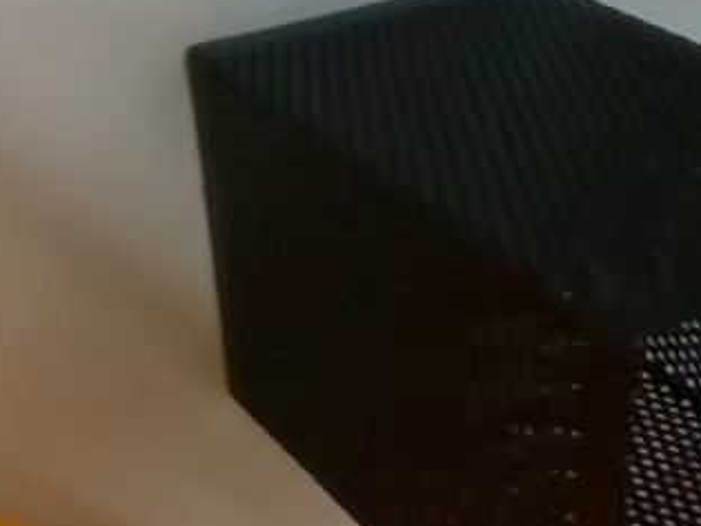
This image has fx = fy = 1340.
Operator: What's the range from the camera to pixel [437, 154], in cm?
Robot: Close to 19.0 cm.
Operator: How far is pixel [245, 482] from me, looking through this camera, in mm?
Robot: Around 275 mm.
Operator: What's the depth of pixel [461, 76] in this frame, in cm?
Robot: It's 21.4 cm away.
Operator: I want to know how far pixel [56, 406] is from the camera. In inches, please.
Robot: Pixel [56, 406] sits about 9.6 in away.
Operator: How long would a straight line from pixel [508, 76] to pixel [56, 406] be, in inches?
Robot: About 3.9 in.
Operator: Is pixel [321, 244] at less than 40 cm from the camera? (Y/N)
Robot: Y
